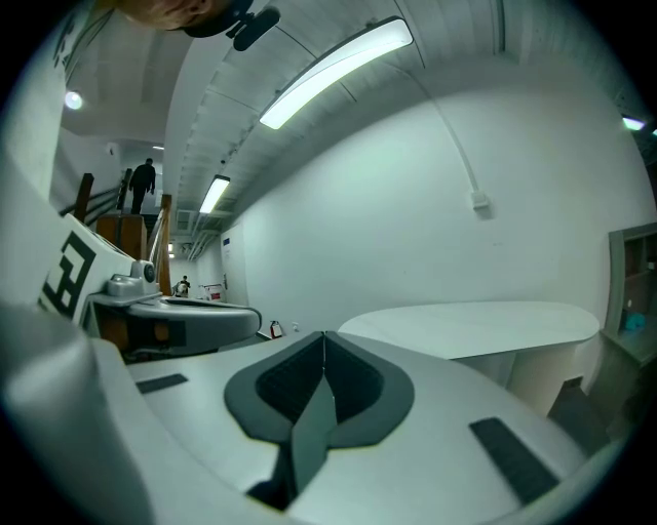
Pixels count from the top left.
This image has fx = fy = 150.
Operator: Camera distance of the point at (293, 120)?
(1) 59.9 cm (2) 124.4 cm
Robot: 2
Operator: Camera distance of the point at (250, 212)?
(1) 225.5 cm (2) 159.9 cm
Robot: 1
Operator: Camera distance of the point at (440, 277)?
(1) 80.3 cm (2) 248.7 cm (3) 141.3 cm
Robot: 1
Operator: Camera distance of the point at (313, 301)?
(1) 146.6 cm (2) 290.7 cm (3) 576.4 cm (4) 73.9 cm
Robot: 1
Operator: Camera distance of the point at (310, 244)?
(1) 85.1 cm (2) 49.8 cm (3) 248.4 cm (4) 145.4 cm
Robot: 4
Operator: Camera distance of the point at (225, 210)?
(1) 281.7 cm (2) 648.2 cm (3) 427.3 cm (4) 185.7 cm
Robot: 1
